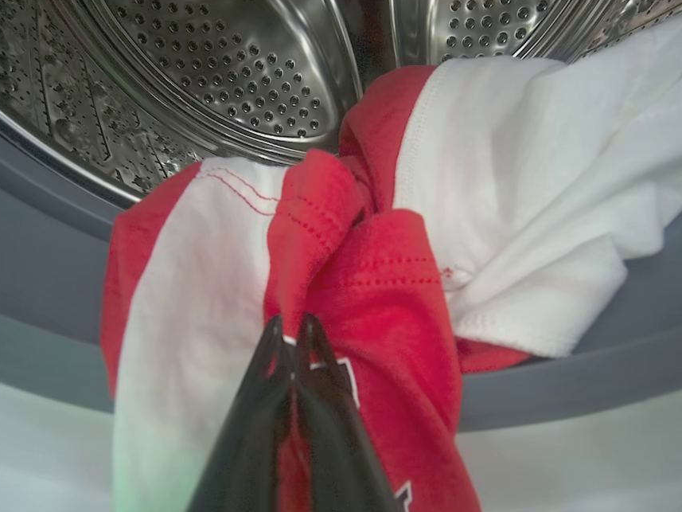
Between the drum at 243,82 and the point at 635,405, the one more in the foreground is the point at 635,405.
Weighing the point at 398,101 against the point at 415,232 for camera distance, the nearer is the point at 415,232.
In this image, the depth of the point at 512,70 is roughly 0.122 m.
Between the point at 305,104 and the point at 50,502, the one closer to the camera is the point at 50,502.
